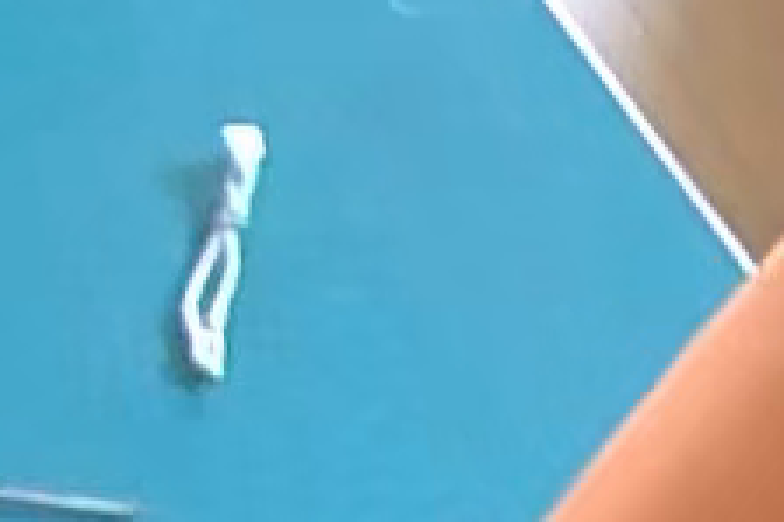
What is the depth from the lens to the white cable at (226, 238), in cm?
61.4
